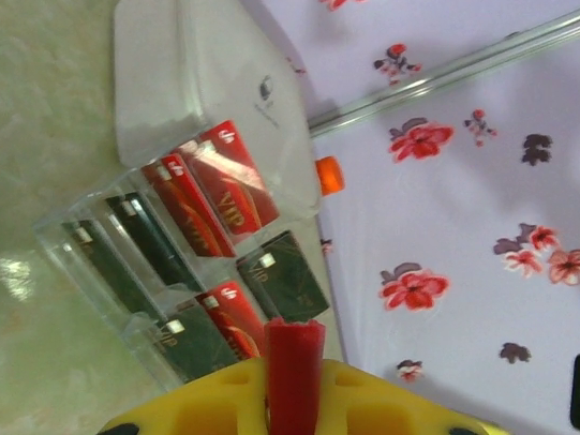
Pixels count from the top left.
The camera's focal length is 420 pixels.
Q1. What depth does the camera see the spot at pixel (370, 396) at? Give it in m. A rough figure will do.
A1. around 0.07 m

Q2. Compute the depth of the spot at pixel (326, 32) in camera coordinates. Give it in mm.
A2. around 656 mm

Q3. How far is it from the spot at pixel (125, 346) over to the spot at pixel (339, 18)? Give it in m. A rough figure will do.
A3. around 0.55 m

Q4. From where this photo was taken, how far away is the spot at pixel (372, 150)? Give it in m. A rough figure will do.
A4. around 0.84 m

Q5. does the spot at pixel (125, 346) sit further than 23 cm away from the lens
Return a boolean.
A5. true

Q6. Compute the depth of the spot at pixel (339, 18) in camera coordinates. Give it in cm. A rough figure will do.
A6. around 64 cm

